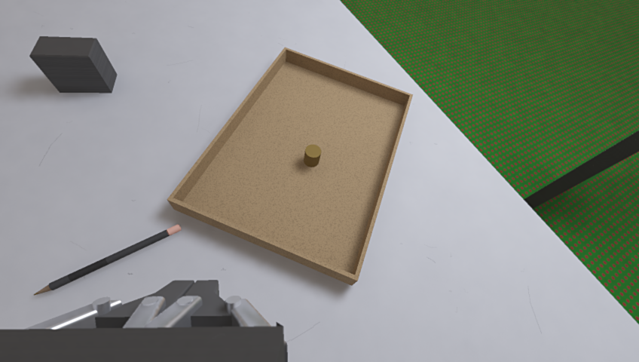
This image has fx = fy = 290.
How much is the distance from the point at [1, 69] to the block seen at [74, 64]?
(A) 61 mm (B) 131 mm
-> (B) 131 mm
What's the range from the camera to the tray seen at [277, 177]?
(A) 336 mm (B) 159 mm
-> (A) 336 mm
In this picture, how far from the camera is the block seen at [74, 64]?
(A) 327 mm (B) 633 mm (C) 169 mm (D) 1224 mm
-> (A) 327 mm
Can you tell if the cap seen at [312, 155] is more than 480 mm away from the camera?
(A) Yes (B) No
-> (B) No
